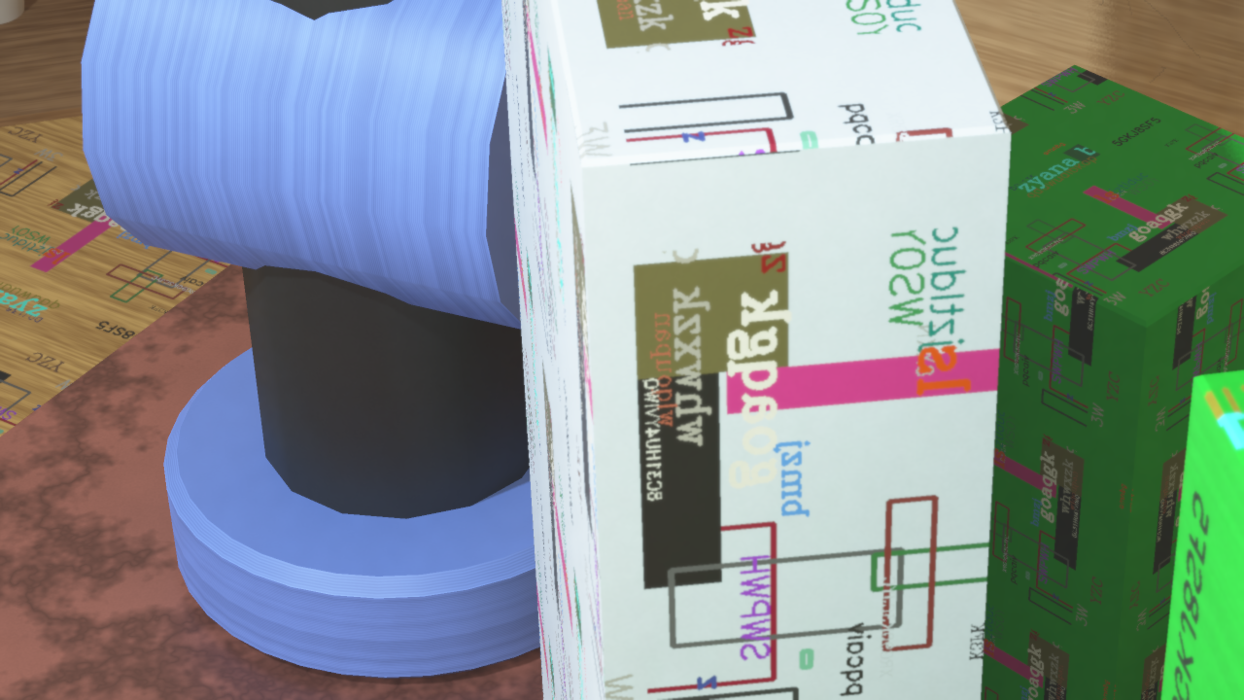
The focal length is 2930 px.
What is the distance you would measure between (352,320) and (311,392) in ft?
0.096

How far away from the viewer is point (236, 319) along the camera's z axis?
0.918 m

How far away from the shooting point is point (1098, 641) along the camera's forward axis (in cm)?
60.3

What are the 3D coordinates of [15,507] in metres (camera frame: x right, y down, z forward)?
(-0.174, 0.045, 0.842)

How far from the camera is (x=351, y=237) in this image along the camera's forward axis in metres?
0.711

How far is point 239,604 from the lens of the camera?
77.7cm

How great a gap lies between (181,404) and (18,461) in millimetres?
52

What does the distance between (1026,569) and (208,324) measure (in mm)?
377

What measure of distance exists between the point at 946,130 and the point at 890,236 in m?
0.018

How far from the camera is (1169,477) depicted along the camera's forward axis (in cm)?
58.5

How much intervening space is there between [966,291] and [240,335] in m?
0.517

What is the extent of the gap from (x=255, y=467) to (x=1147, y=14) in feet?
1.220

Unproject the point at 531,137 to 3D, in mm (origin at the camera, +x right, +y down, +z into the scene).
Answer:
(-17, -40, 545)

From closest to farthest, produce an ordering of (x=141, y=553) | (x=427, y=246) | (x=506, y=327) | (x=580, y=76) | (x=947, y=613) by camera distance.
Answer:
(x=580, y=76) < (x=947, y=613) < (x=427, y=246) < (x=506, y=327) < (x=141, y=553)

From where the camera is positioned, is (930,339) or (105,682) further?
(105,682)

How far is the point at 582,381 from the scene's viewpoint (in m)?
0.445

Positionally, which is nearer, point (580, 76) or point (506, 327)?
point (580, 76)

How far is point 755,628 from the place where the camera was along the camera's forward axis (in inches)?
17.84

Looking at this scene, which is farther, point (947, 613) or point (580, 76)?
point (947, 613)

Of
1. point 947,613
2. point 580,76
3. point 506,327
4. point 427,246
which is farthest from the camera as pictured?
point 506,327

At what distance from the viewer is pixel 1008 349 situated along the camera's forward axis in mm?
585

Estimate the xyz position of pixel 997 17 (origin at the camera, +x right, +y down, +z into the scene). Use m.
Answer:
(0.132, -0.117, 1.031)

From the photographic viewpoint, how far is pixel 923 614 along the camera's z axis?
455 millimetres
